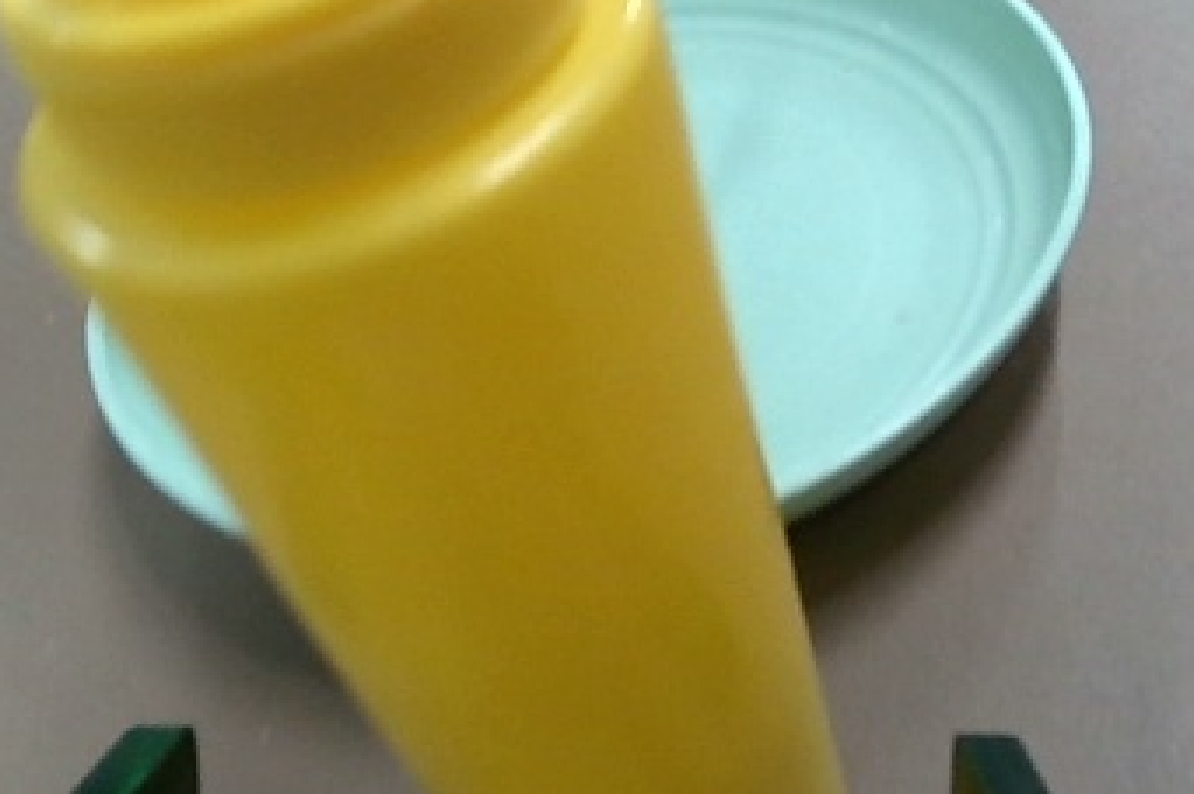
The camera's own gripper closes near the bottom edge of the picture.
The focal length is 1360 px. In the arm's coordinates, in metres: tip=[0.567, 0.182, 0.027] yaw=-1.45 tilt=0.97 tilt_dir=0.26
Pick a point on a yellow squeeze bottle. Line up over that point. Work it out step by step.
Yellow squeeze bottle: pixel (428, 341)
Where the gripper would land: (588, 768)
Offset right in the image ≈ 0.014 m (measured in the arm's xy plane; from this camera angle, the point appears left of the landing spot)
Offset up in the image ≈ -0.021 m (measured in the arm's xy plane; from this camera angle, the point appears above the landing spot)
Image right, in the arm's axes = (cos(yaw), sin(yaw)) = (cos(-1.45), sin(-1.45)) = (0.121, -0.993)
Image up, in the arm's axes = (-sin(yaw), cos(yaw)) = (0.993, 0.121)
Move = offset right × image right + offset up × image up = 0.014 × (0.121, -0.993) + (-0.021) × (0.993, 0.121) = (-0.019, -0.016) m
Goal = tip + move = (0.567, 0.182) + (-0.019, -0.016) = (0.548, 0.166) m
Length of the move = √((-0.019)² + (-0.016)²) = 0.025 m
Lined up already (within 0.02 m)? 0.025 ≥ 0.02, so no
